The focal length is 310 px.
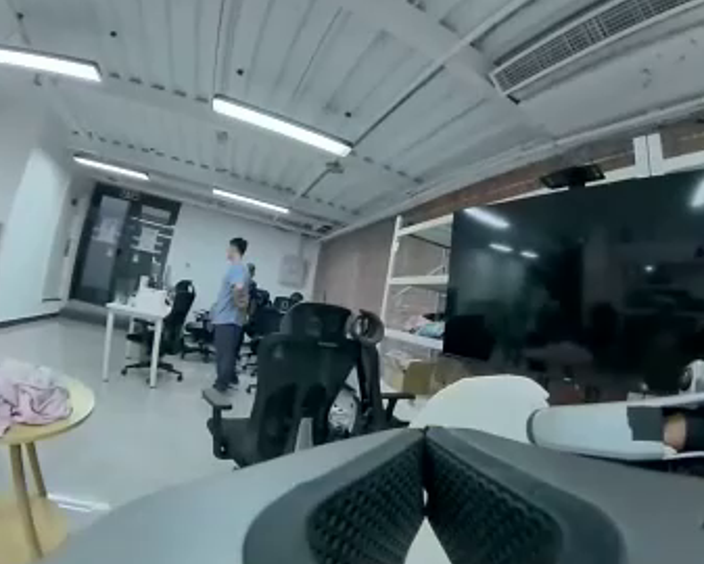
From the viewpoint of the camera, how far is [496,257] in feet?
3.94

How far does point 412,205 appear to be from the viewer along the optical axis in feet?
11.99

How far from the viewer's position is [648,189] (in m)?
0.69

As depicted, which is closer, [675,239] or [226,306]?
[675,239]

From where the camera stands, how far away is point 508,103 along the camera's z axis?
1.76 metres

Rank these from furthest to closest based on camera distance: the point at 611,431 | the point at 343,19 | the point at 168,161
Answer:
the point at 168,161
the point at 343,19
the point at 611,431

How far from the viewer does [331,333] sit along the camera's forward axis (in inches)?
53.12

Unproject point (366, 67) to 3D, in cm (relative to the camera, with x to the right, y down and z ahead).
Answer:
(5.2, -160.6, 210.5)

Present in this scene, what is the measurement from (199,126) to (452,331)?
3648mm

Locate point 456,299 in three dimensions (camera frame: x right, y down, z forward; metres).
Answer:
(0.469, 0.082, 1.362)

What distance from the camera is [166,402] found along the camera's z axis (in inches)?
105.19

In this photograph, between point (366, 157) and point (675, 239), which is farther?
point (366, 157)

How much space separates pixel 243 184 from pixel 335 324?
4.20m

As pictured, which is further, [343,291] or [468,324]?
[343,291]

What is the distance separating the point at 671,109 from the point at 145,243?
643.3 centimetres

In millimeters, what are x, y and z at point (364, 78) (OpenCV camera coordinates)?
(44, -1597, 2230)

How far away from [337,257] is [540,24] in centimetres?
457.2

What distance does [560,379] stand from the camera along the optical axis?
0.89 m

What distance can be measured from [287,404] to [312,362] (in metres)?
0.23

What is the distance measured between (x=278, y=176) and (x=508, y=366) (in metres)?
4.31

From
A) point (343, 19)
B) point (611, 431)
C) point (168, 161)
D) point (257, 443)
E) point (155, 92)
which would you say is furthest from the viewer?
point (168, 161)

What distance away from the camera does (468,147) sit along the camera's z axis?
2.80 metres

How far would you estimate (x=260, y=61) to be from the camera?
2242 mm
